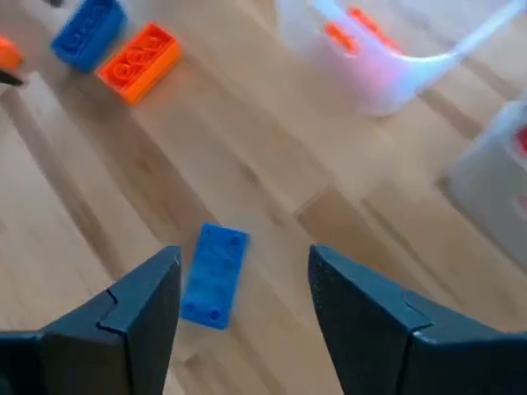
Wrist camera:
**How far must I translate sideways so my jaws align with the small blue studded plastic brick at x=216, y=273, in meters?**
From here, 0.010 meters to the left.

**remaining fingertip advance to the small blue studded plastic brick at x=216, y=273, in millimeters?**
Something like 104 millimeters.

